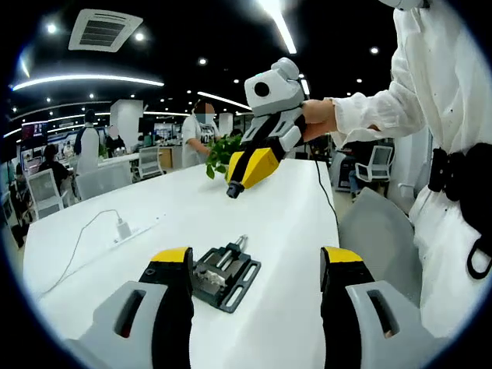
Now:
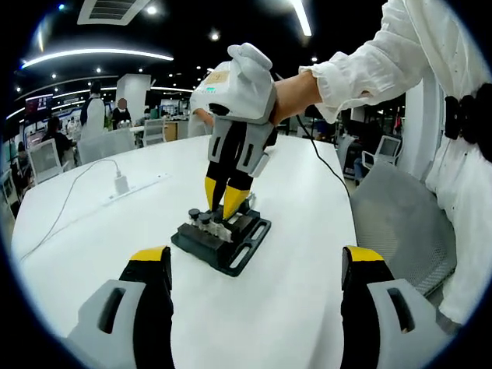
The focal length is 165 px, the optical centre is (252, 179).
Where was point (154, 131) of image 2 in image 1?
[149, 158]
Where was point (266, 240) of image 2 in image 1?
[257, 279]
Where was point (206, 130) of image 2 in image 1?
[200, 159]
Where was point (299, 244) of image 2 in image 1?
[286, 281]
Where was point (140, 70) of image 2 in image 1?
[132, 96]
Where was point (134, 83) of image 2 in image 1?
[127, 109]
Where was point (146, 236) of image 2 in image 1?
hidden
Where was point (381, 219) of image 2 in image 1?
[365, 250]
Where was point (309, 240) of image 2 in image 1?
[296, 276]
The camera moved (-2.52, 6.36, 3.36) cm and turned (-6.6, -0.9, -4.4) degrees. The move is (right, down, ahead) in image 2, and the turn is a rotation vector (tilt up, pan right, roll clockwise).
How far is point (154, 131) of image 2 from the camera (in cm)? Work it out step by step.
In image 1: (149, 158)
Lens distortion: too large to triangulate
Depth by eye: about 263.7 cm
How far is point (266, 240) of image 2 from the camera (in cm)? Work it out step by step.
In image 1: (257, 279)
Lens distortion: too large to triangulate
Depth by eye: about 28.7 cm
